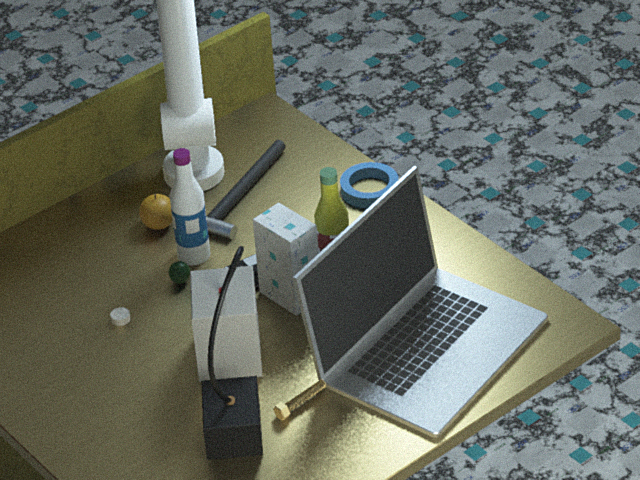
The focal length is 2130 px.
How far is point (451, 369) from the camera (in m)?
3.576
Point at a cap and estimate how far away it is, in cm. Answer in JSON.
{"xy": [120, 316], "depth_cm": 372.6}
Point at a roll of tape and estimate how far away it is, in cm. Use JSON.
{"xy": [363, 173], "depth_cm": 400.3}
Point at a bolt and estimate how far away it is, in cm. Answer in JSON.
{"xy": [297, 400], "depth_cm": 353.1}
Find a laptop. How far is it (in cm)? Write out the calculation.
Pixel: (405, 317)
Edge pixels: (335, 238), (478, 394)
Size in pixels = √((478 − 335)² + (394 − 238)²) = 212 px
Physical size ≈ 35.1 cm
Distance = focal length × physical size / size in pixels = 2130 × 35.1 / 212 = 352.7 cm
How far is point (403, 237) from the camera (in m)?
3.675
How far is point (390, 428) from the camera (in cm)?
349.4
